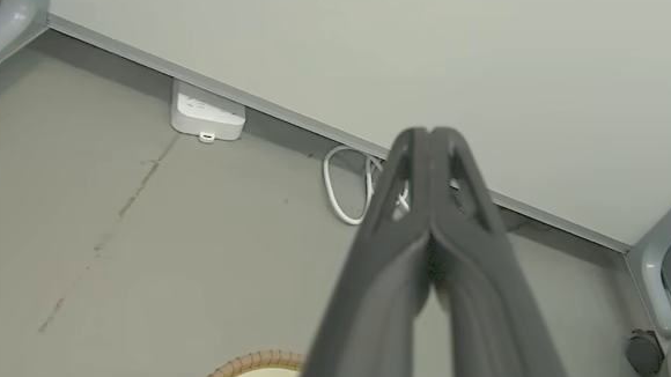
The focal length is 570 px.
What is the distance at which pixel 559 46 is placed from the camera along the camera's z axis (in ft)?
2.181

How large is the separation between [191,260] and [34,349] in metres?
0.167

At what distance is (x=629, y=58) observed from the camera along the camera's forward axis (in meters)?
0.659

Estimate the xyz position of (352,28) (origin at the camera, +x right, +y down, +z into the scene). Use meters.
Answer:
(0.019, -0.199, 0.695)

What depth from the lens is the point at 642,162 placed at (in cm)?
76.5

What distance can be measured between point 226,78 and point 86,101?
0.178m

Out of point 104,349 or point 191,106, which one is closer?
point 104,349

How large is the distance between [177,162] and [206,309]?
21.3 cm

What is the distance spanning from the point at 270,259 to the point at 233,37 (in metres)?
0.280

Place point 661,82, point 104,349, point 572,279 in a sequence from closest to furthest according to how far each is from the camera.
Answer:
point 104,349 < point 661,82 < point 572,279

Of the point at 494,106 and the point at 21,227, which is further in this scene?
the point at 494,106

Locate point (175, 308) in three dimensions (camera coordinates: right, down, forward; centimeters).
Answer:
(-16.0, 12.0, 64.0)

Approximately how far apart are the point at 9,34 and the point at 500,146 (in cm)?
62.5

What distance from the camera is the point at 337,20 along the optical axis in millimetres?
691

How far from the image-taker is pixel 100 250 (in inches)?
25.78

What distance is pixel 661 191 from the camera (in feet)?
2.609

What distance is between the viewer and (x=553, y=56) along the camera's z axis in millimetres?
675

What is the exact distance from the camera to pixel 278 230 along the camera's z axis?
75.4cm

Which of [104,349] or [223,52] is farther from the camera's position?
[223,52]

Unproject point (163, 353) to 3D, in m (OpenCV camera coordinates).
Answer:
(-0.160, 0.155, 0.605)

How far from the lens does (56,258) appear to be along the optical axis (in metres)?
0.633

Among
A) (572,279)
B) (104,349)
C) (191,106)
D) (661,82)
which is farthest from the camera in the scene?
(572,279)

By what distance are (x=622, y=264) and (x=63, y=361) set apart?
85.2cm
